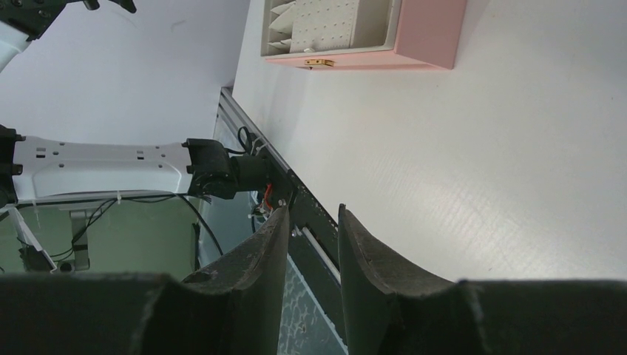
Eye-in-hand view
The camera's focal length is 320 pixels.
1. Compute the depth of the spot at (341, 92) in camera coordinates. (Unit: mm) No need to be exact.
414mm or so.
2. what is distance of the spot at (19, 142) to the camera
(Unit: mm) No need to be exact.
371mm from the camera.
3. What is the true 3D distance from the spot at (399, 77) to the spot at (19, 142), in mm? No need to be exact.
Approximately 443mm.
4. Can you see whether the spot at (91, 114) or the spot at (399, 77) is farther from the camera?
I think the spot at (91, 114).
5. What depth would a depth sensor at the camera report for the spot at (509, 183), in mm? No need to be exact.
249mm from the camera.
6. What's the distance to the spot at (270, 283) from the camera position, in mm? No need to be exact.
About 88mm.
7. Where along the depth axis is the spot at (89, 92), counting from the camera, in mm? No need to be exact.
Maybe 637mm.
